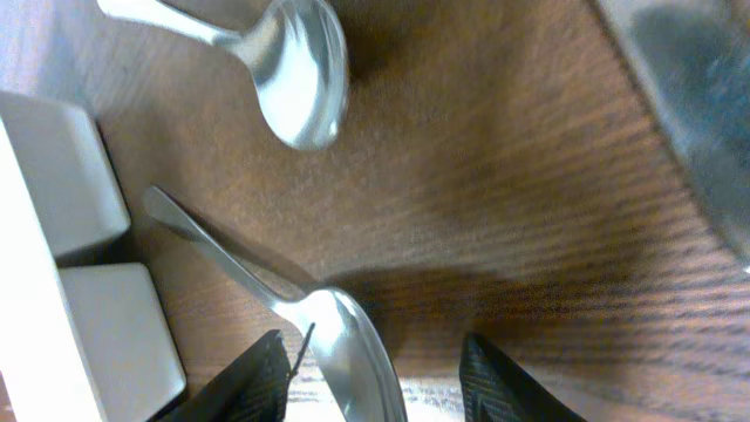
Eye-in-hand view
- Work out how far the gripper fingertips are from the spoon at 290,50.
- Measured at the fingertips, my distance to the spoon at 290,50 is 8.4cm.
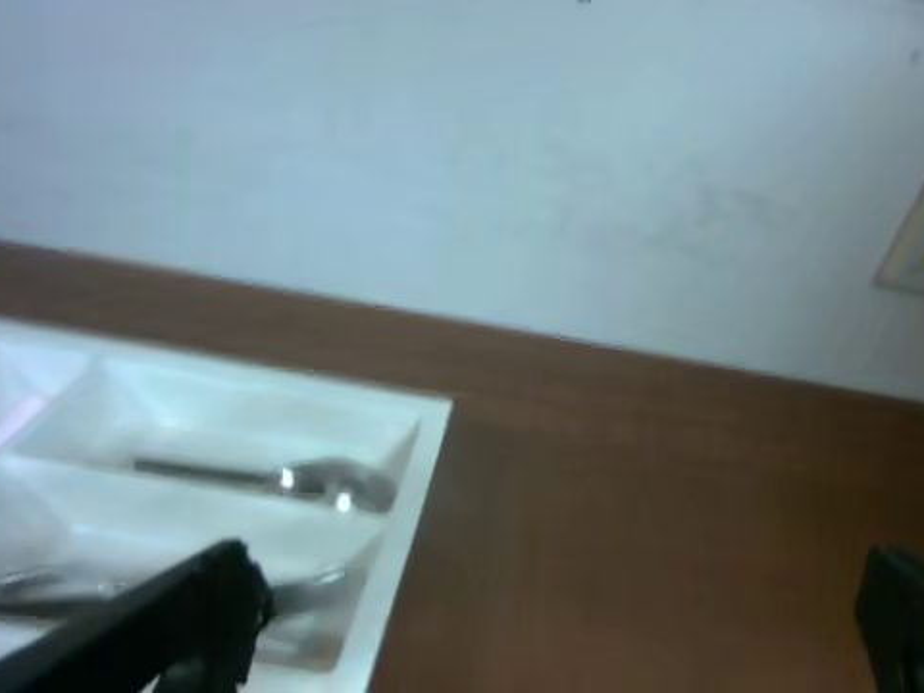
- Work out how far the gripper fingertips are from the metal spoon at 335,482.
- Measured at the fingertips, my distance to the metal spoon at 335,482 is 38.9cm.
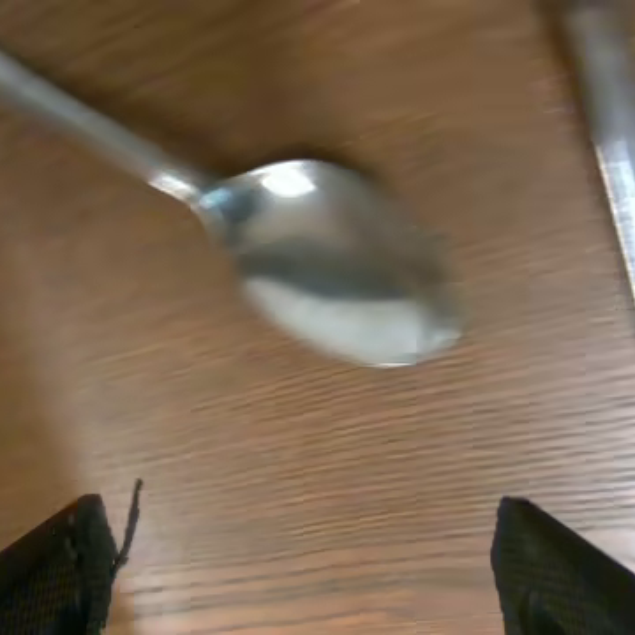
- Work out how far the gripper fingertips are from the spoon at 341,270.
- Measured at the fingertips, my distance to the spoon at 341,270 is 6.9cm.
